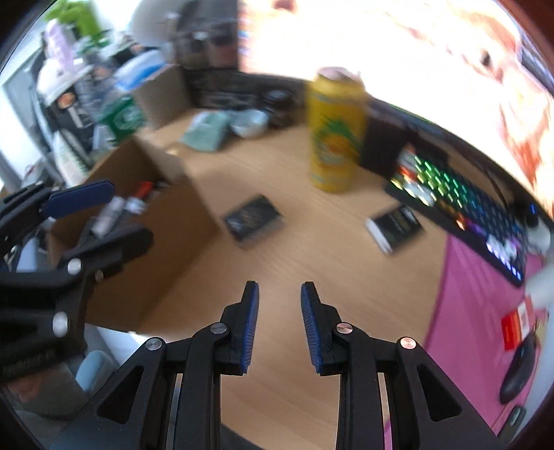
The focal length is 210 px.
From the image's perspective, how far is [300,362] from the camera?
201mm

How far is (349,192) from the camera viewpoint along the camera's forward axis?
0.298 metres

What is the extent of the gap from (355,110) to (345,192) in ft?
0.457

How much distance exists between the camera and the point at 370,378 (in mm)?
51

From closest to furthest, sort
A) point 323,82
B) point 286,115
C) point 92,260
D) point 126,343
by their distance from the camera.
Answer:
1. point 92,260
2. point 323,82
3. point 126,343
4. point 286,115

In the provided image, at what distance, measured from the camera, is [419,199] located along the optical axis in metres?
0.250

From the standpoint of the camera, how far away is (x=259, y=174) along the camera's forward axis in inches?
13.37

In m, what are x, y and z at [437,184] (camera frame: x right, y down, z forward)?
(0.264, -0.095, 0.243)

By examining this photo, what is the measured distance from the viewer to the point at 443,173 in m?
0.244

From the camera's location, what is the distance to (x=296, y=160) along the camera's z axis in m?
0.346

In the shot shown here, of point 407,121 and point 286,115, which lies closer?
point 407,121

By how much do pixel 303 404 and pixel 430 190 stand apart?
33.6 centimetres

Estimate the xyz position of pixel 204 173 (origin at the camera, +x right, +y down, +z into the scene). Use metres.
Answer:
(-0.116, -0.132, 0.362)

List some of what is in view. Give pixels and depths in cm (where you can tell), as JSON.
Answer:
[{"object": "pink mat", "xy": [478, 298]}, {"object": "box", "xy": [149, 222], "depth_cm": 18.3}]

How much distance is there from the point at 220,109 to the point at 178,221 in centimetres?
40.5

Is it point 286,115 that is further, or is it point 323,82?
point 286,115

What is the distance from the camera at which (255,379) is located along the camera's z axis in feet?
0.645

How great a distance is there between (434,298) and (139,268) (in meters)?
0.357
